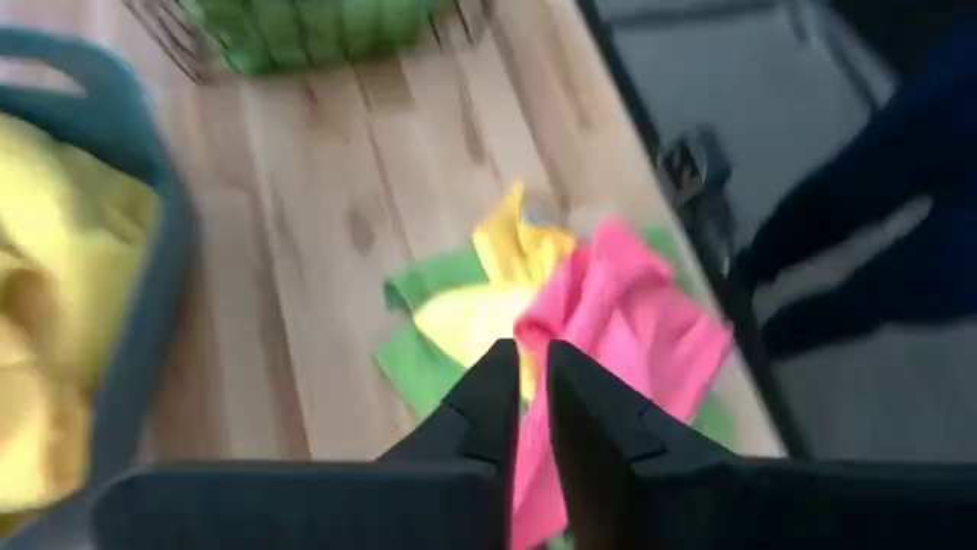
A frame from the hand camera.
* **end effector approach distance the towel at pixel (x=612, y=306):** 181 mm
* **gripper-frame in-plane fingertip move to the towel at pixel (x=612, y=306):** Right by 63 mm; down by 63 mm
